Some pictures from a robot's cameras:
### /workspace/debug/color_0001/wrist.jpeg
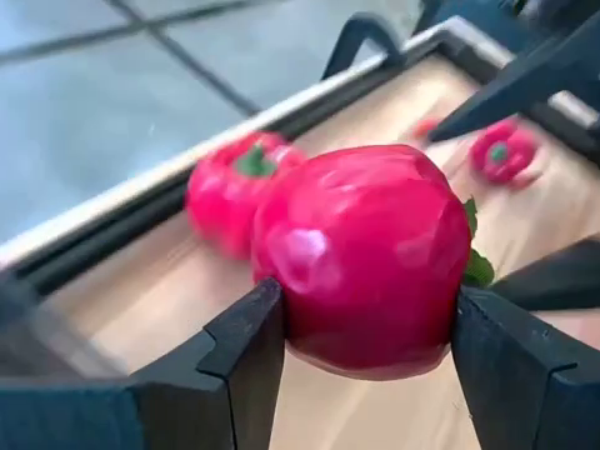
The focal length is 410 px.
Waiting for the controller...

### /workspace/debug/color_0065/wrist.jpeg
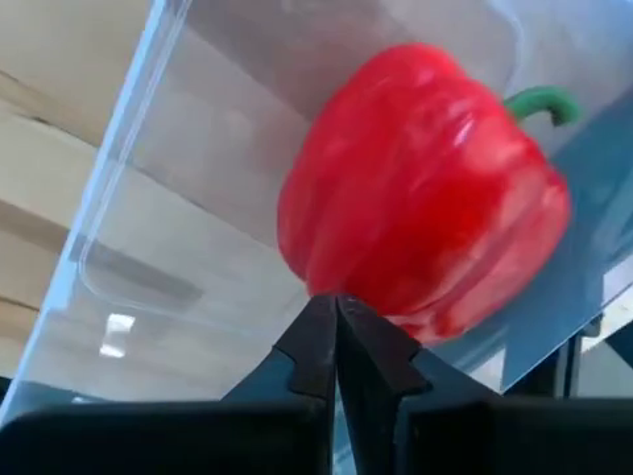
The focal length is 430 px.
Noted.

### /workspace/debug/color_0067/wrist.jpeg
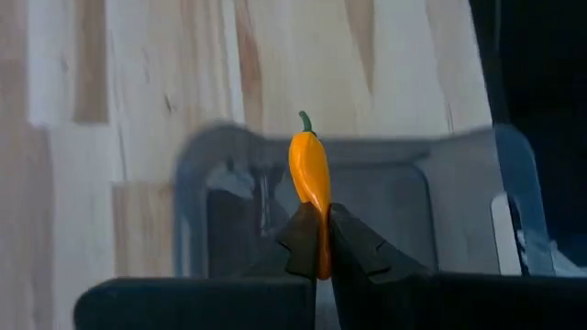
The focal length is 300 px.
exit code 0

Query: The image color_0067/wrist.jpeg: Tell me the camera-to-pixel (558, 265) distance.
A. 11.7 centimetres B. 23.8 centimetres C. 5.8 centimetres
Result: B.
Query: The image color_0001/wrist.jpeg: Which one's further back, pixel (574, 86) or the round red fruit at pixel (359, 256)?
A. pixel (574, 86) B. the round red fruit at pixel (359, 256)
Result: A.
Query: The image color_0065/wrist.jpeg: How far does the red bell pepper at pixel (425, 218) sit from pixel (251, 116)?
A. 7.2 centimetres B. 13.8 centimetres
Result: A.
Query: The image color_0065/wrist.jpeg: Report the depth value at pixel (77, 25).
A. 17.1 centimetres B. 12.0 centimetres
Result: B.
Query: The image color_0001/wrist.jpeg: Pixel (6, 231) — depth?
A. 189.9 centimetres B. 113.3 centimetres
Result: B.
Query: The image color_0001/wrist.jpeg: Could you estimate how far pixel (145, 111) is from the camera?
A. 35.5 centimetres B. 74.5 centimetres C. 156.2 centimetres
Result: C.
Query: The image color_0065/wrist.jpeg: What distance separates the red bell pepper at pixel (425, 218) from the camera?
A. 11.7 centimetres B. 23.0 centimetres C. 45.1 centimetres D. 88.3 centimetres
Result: A.
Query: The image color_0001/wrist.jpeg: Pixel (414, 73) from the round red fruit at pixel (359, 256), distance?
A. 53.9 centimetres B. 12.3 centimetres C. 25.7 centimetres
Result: A.
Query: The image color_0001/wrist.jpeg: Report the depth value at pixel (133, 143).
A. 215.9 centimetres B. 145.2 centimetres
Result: B.
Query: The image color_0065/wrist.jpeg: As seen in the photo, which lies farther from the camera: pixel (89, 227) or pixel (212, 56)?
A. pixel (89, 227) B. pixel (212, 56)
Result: A.
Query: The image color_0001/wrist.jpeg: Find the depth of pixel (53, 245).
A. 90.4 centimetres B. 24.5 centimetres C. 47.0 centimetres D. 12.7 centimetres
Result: B.
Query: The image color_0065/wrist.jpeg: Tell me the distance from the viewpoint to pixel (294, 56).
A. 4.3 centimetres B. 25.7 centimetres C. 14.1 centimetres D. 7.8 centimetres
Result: C.
